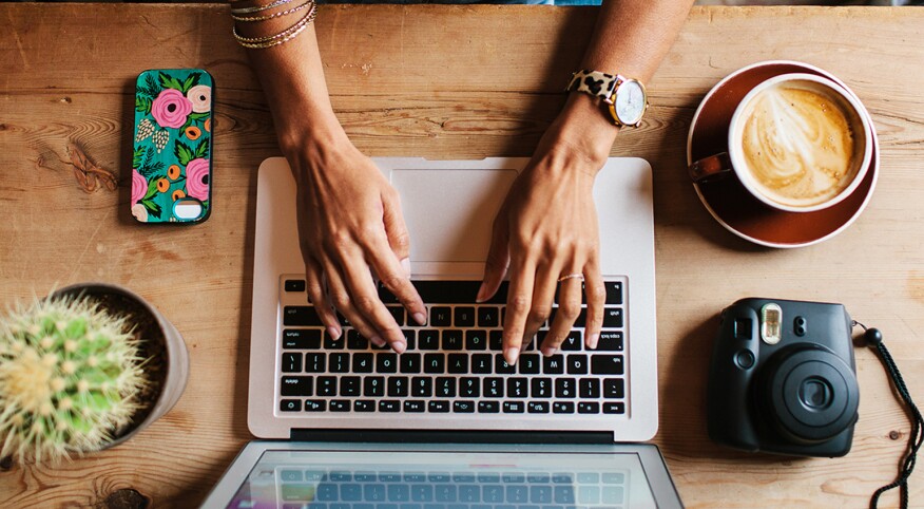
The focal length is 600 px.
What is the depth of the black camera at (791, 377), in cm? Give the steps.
Opposite edges: (782, 299), (782, 455)
True size ≈ 16.7 cm
Size in pixels = 455 − 299 = 156 px
Distance from the camera = focal length × true size ÷ size in pixels = 600 × 16.7 ÷ 156 = 64.2 cm
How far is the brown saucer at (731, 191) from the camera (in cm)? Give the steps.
Opposite edges: (686, 154), (879, 154)
True size ≈ 22.0 cm
Size in pixels = 879 − 686 = 193 px
Distance from the camera = focal length × true size ÷ size in pixels = 600 × 22.0 ÷ 193 = 68.4 cm
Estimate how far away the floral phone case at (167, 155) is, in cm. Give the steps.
Opposite edges: (174, 69), (170, 223)
True size ≈ 18.6 cm
Size in pixels = √((174 − 170)² + (223 − 69)²) = 154 px
Distance from the camera = focal length × true size ÷ size in pixels = 600 × 18.6 ÷ 154 = 72.5 cm
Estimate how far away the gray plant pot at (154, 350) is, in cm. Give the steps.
Opposite edges: (77, 283), (127, 441)
True size ≈ 14.8 cm
Size in pixels = √((127 − 77)² + (441 − 283)²) = 166 px
Distance from the camera = focal length × true size ÷ size in pixels = 600 × 14.8 ÷ 166 = 53.5 cm
